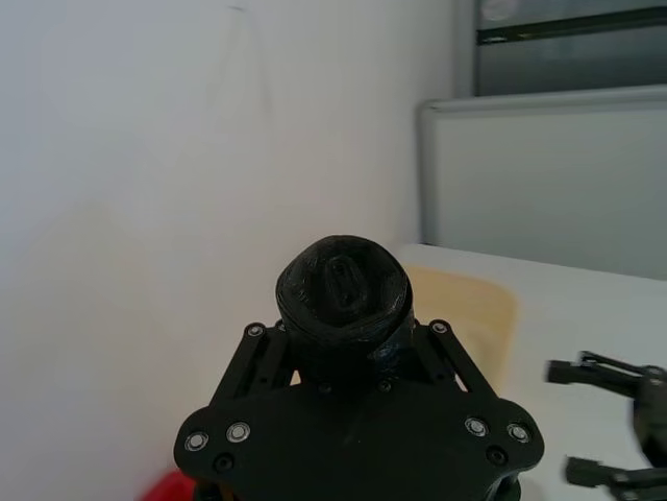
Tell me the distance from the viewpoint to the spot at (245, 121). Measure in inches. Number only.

16.8

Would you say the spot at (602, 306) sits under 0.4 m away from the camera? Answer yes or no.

no

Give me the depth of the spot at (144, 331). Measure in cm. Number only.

36.6

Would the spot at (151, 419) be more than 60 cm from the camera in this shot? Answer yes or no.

no

